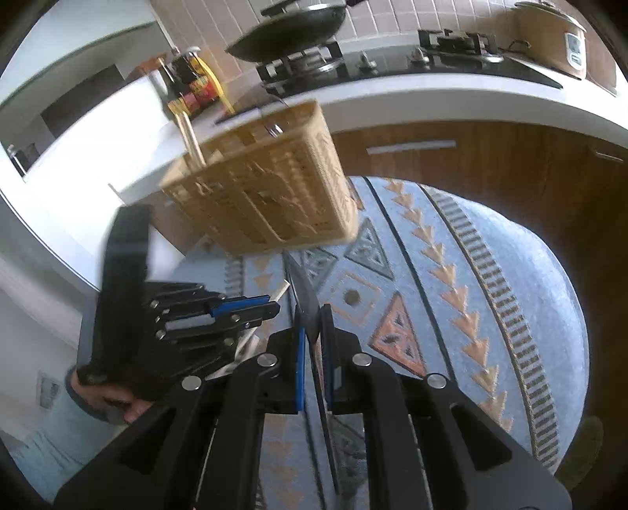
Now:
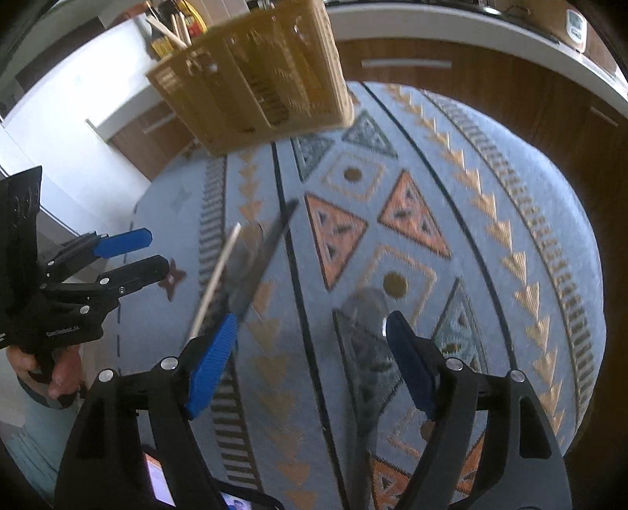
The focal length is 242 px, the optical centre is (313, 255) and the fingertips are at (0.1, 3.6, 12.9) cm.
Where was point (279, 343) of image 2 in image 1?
[288, 433]
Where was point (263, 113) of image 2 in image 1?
[272, 229]
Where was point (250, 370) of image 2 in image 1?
[267, 449]
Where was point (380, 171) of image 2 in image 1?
[376, 294]
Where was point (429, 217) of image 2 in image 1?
[413, 342]
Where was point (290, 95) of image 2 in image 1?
[295, 217]
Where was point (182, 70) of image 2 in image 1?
[193, 190]
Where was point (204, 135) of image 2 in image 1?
[220, 239]
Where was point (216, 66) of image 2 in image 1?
[224, 189]
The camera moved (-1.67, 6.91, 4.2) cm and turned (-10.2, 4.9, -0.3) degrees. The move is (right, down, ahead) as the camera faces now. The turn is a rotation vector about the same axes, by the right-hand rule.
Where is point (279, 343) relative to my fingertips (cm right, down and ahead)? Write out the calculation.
Match in image 1: (288, 433)
Lens distortion: too large to triangulate
Depth ≈ 15.9 cm
Right of the camera ≈ -2.4 cm
Down from the camera ≈ 6.1 cm
From the fingertips = (right, down, depth) - fingertips = (-2.4, 6.1, 15.9) - (0.1, 3.6, 12.9) = (-2.5, 2.5, 3.0) cm
Is that point where the fingertips would close? no
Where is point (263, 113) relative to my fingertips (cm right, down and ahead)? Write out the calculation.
Match in image 1: (272, 229)
Lens distortion: too large to triangulate
Depth ≈ 21.1 cm
Right of the camera ≈ -5.1 cm
Down from the camera ≈ -14.5 cm
From the fingertips = (right, down, depth) - fingertips = (-5.1, -14.5, 21.1) - (0.1, 3.6, 12.9) = (-5.2, -18.1, 8.2) cm
Is that point where the fingertips would close? no
